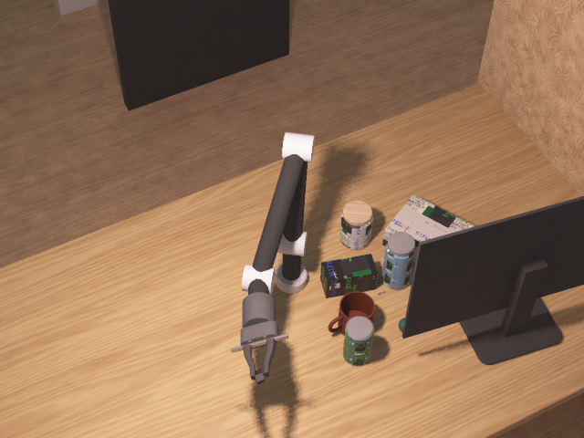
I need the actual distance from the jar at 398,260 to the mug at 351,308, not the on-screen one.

0.17m

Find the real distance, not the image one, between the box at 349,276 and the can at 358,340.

0.21m

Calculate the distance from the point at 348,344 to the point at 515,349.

0.41m

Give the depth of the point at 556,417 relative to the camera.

3.12m

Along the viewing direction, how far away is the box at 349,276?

2.52m

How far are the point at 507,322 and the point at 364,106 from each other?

1.63m

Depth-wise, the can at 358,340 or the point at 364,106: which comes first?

the can at 358,340

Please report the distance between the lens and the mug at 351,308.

2.53m

